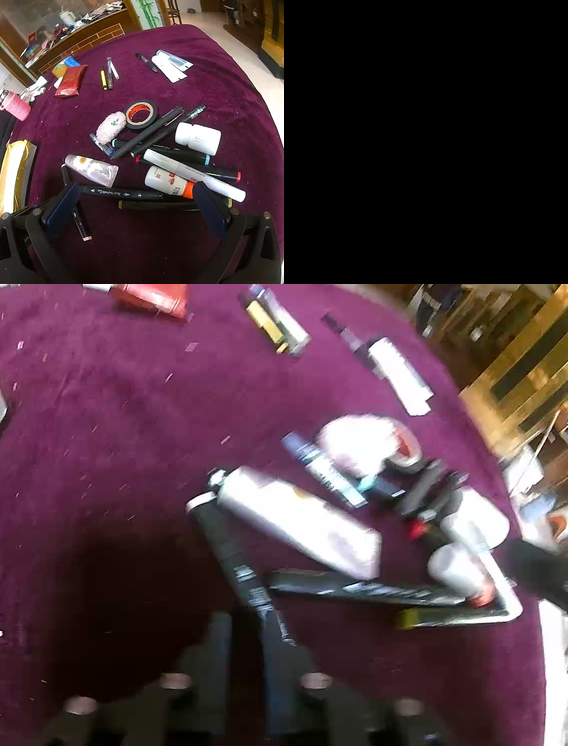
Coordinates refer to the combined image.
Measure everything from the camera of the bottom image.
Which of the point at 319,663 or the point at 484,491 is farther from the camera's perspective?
the point at 484,491

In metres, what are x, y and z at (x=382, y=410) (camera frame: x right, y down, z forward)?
(0.101, -0.105, 0.289)

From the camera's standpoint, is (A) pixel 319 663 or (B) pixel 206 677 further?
(A) pixel 319 663

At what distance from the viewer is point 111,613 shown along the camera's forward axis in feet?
0.397

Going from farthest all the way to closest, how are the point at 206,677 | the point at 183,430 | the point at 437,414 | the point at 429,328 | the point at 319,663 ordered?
the point at 429,328 → the point at 437,414 → the point at 183,430 → the point at 319,663 → the point at 206,677

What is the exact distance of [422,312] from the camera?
2.386 meters

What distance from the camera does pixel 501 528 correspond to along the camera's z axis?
0.755ft

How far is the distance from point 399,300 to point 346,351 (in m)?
4.544

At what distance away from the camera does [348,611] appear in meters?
0.170

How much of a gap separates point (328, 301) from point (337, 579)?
1.521 feet

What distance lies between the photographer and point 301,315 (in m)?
0.342

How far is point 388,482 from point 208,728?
7.64 inches

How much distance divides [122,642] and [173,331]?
0.257 metres

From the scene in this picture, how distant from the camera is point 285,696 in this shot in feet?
0.239

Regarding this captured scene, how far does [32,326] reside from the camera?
0.183m

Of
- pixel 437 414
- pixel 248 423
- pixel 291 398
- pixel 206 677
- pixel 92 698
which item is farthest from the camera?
pixel 437 414

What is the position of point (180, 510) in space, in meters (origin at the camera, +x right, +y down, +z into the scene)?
(-0.055, -0.003, 0.159)

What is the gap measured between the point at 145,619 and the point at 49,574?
0.053 m

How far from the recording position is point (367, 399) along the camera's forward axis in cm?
28.8

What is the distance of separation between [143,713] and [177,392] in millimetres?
200

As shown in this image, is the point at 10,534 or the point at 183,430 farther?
the point at 183,430

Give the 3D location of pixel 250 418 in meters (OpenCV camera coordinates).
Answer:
(-0.023, -0.068, 0.211)

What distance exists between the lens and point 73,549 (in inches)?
4.97
